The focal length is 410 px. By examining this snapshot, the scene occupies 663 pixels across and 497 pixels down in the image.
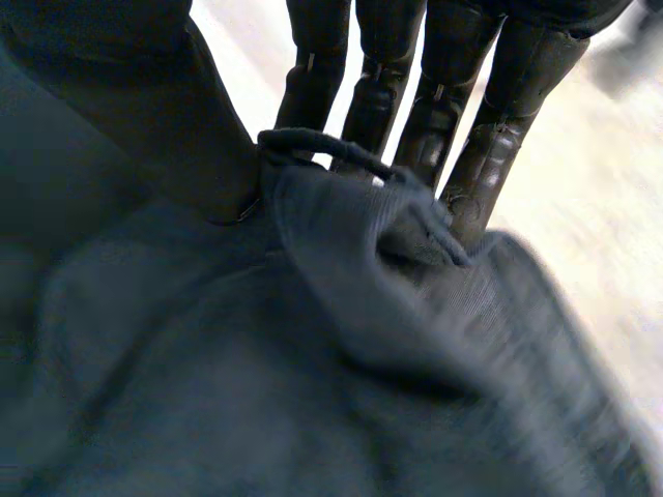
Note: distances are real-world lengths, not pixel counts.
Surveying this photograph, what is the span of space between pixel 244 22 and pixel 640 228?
2.381 feet

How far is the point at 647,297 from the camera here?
59.9cm

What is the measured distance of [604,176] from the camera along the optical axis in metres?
0.700

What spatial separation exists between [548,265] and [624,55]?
449 millimetres

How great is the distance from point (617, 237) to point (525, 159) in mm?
224

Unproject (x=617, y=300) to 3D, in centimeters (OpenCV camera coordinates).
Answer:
(44.2, 8.5, 61.6)

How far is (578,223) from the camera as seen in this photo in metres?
0.692

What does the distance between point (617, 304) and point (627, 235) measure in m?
0.117

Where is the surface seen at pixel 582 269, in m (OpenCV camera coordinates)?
(0.415, 0.040, 0.660)

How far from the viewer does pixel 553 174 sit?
750 mm

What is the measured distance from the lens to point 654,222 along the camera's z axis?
633 mm

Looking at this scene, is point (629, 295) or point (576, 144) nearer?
point (629, 295)

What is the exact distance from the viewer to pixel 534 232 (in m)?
0.726

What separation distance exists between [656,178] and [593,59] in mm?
298

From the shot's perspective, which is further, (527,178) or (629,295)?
(527,178)

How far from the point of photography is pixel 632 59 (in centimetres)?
76.1

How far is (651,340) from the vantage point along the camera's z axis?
57.6cm

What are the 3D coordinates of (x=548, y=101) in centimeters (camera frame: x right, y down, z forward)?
(44.3, -28.8, 81.4)

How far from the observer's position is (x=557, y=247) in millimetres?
693

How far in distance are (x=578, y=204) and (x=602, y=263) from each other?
4.54 inches

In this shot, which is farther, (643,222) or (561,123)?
(561,123)
